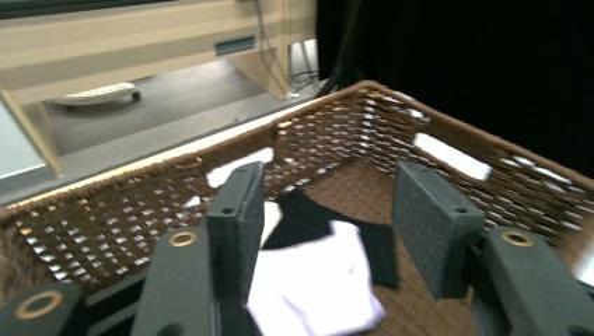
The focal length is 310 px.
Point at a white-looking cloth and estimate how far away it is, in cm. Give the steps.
Pixel: (315, 280)
Edges: (249, 306), (370, 269)
Size in the image = √((370 - 249)² + (306 - 269)²) = 127 px
Real size ≈ 11.4 cm
Depth = focal length × real size / size in the image = 310 × 11.4 / 127 = 27.8 cm
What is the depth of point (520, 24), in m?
1.000
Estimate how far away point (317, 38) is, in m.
1.596
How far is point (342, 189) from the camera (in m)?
0.397
